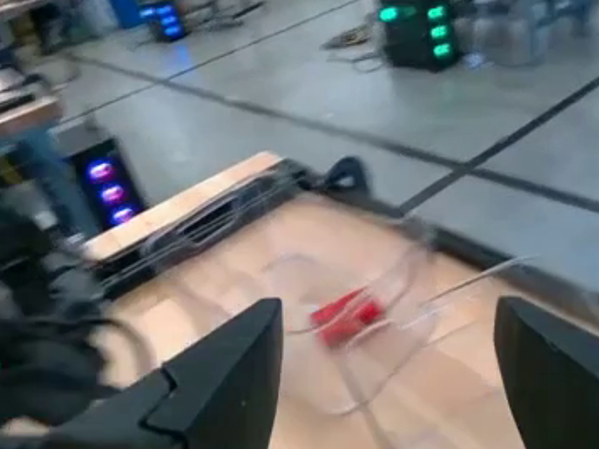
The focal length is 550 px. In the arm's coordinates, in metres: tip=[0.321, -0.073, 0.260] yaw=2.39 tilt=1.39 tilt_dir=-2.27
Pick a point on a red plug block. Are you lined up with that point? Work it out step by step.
Red plug block: pixel (339, 324)
Where the gripper would land if it went straight down: below the image
Error right in the image ≈ -0.085 m
Error up in the image ≈ 0.306 m
Image right, in the arm's axes = (cos(yaw), sin(yaw)) = (cos(2.39), sin(2.39)) = (-0.731, 0.683)
Image up, in the arm's axes = (-sin(yaw), cos(yaw)) = (-0.683, -0.731)
Move = error right × image right + error up × image up = -0.085 × (-0.731, 0.683) + 0.306 × (-0.683, -0.731) = (-0.147, -0.282) m
Goal = tip + move = (0.321, -0.073) + (-0.147, -0.282) = (0.174, -0.355) m
Length of the move = √((-0.147)² + (-0.282)²) = 0.318 m
Lined up (within 0.02 m)? 0.318 ≥ 0.02, so no
